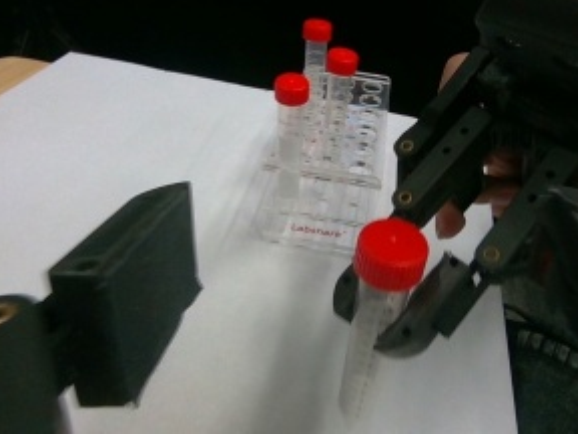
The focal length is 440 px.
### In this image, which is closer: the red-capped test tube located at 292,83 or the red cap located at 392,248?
the red cap

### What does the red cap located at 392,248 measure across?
Something like 2.0 cm.

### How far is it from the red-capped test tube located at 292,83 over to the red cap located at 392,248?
Around 15.8 cm, point to point.

